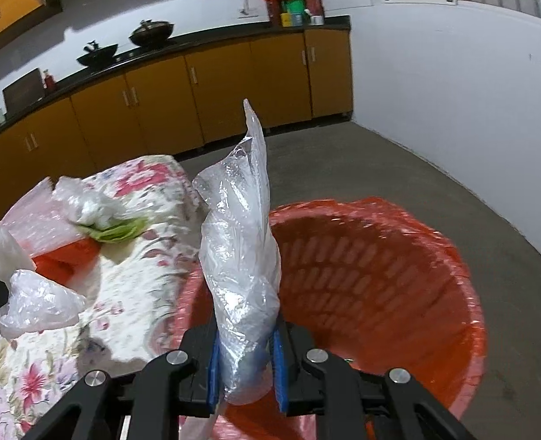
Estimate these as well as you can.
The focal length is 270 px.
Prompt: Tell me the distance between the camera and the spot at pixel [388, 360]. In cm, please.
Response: 31.1 cm

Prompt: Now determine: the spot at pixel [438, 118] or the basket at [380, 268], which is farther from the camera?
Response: the spot at pixel [438, 118]

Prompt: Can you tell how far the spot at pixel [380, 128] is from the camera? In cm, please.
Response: 174.7 cm

